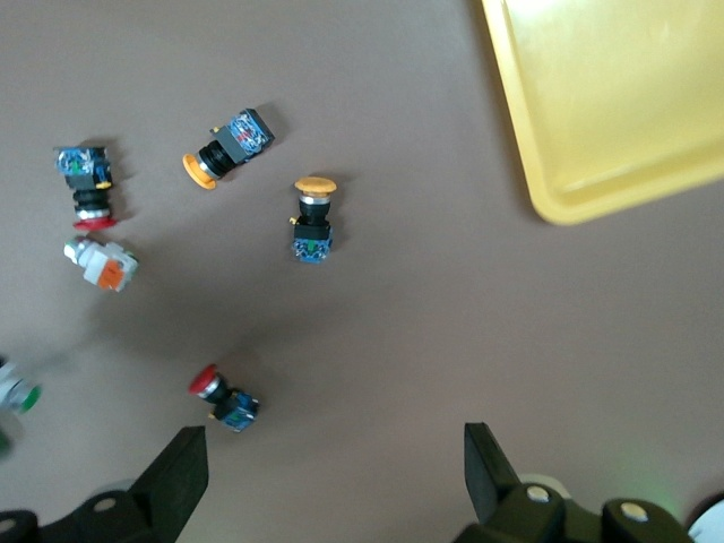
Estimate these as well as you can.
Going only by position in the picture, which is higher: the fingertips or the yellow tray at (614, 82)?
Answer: the yellow tray at (614, 82)
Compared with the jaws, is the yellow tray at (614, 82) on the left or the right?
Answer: right
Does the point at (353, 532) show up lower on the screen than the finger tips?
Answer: yes
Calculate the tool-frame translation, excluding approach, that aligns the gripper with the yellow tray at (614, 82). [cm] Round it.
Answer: right: 23 cm / up: 20 cm
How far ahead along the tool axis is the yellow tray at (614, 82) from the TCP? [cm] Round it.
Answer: ~24 cm
